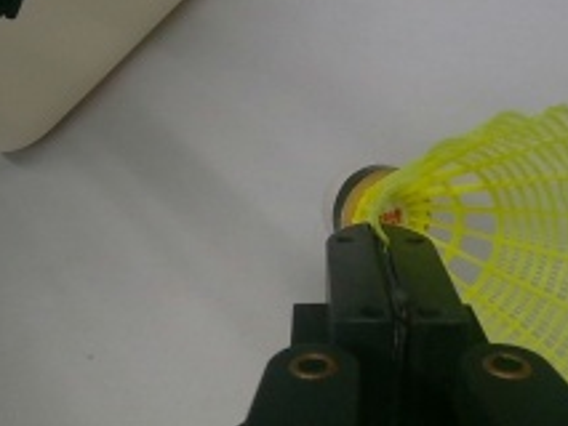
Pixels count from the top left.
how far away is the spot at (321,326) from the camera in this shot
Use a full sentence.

The spot at (321,326) appears at a camera distance of 9 centimetres.

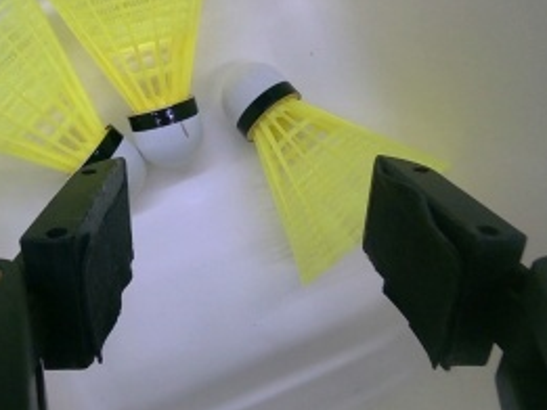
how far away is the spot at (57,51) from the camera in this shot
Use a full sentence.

The spot at (57,51) appears at a camera distance of 15 centimetres.

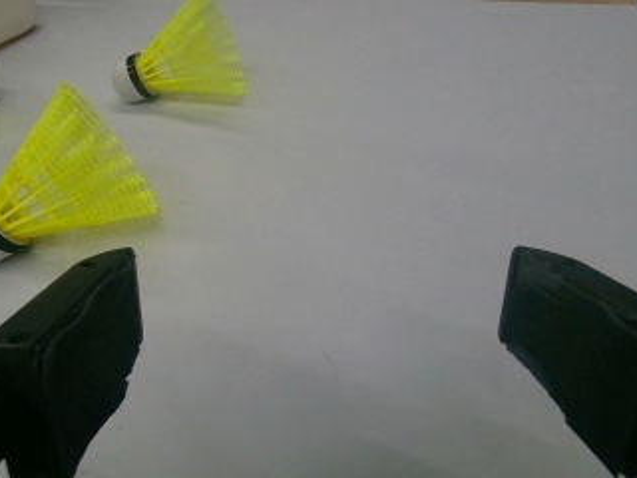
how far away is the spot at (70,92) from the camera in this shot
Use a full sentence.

The spot at (70,92) appears at a camera distance of 16 centimetres.

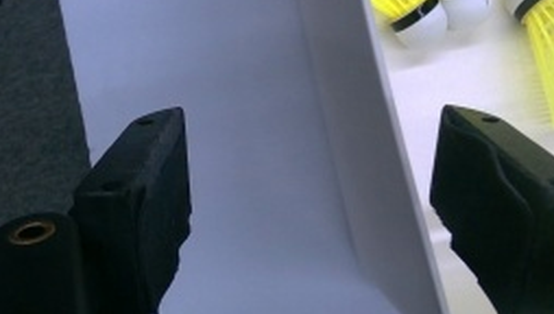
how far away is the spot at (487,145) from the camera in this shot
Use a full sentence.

The spot at (487,145) appears at a camera distance of 9 centimetres.

